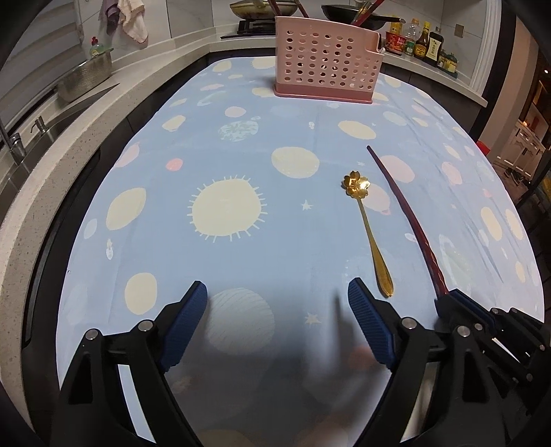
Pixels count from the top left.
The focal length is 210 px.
[request] What's the distance between the point at <251, 152> and the point at <226, 97>, in cm?
[reply] Close to 16.7 cm.
[request] For the point at <226, 97> and the point at <251, 152>, which is farther from the camera?
[reply] The farther one is the point at <226, 97>.
[request] What's the distance between the point at <256, 291> and the point at <369, 76>, in cm?
[reply] About 37.3 cm apart.
[request] Guess how far the point at <280, 322> is from the lens. Report lengths in cm.
[reply] It's roughly 12.6 cm from the lens.
[request] Which is farther out, the point at <381, 124> or the point at <256, 261>?
[reply] the point at <381, 124>
[request] depth of the point at <369, 76>
Report lengths in cm.
[reply] 27.4 cm or so.
[request] Give me the range from the camera to the point at <256, 291>. Report lengths in cm.
[reply] 13.8 cm, roughly.
